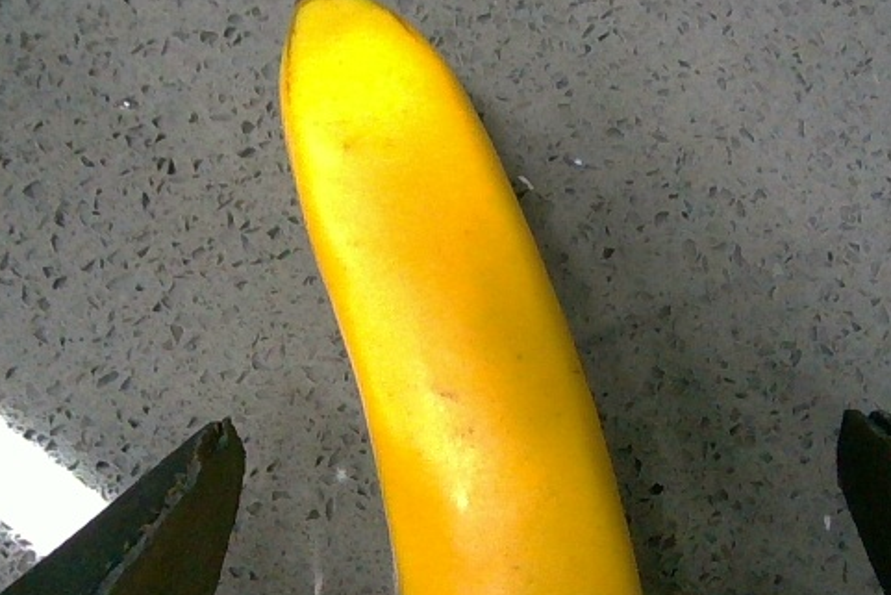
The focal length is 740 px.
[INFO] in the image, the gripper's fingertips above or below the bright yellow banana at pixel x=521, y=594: Above.
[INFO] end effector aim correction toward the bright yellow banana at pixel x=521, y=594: Right: 0.0 cm / down: 1.5 cm.
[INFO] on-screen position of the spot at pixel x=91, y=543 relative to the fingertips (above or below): Below.
